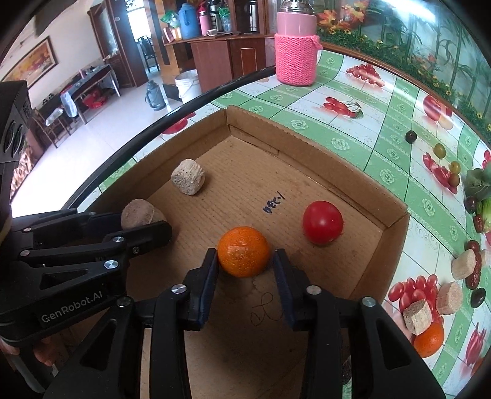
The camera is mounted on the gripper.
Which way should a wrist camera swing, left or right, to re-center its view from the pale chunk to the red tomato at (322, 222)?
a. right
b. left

a

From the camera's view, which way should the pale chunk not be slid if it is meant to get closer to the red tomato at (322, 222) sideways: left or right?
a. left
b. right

a

